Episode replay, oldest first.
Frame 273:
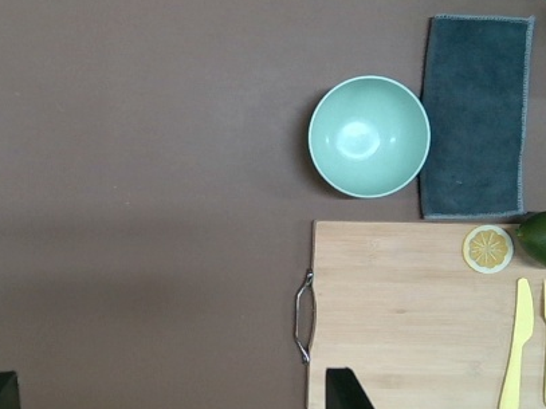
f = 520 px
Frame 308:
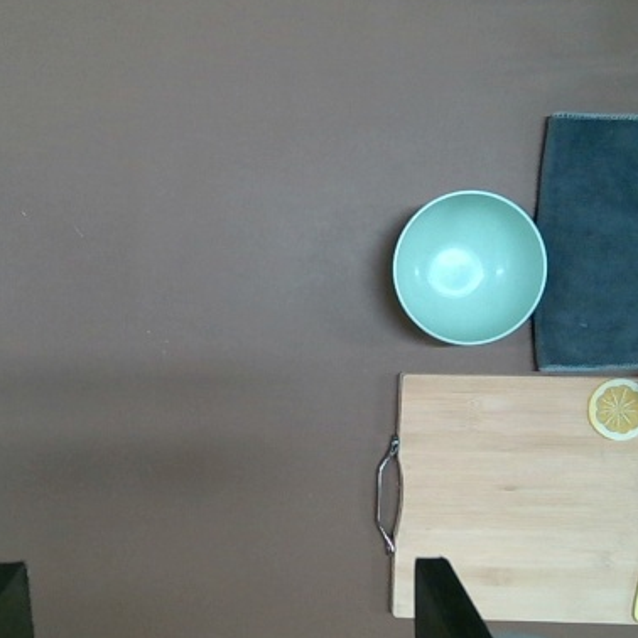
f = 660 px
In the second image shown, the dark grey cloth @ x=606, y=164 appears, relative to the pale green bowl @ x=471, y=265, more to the right.
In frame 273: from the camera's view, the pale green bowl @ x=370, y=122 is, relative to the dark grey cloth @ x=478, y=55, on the left.
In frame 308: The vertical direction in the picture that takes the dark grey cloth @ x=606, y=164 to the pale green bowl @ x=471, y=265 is down.
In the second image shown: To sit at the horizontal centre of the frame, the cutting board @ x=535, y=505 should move left.
